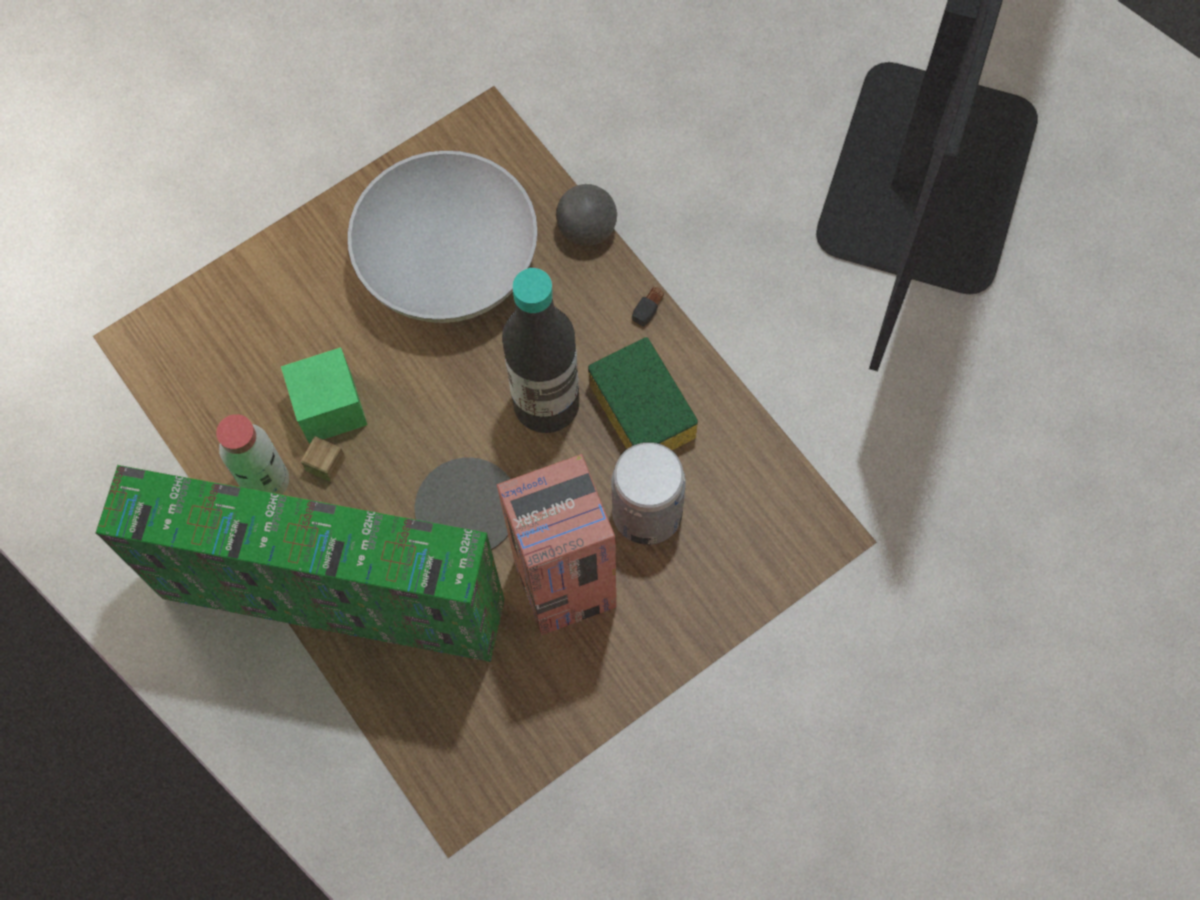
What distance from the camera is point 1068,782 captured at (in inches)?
51.11

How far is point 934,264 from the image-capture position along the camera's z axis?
1458 mm

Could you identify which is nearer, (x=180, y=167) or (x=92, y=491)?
(x=92, y=491)

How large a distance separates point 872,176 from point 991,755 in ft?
1.790

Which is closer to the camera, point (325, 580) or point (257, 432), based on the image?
point (325, 580)

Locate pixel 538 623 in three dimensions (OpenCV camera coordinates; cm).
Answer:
(-5.1, 14.5, 132.7)

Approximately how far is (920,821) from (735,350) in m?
0.443

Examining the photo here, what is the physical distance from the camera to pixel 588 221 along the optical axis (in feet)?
4.701

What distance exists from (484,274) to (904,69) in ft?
1.495

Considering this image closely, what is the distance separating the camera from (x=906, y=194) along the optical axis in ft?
4.870

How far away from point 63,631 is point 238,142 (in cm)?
104.4

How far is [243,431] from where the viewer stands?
4.240ft

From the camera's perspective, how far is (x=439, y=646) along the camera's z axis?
4.337ft

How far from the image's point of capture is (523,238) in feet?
4.762

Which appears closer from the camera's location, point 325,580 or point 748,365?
point 325,580

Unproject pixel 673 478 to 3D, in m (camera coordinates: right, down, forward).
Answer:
(0.060, 0.023, 1.291)

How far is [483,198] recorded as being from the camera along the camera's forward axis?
147.7cm
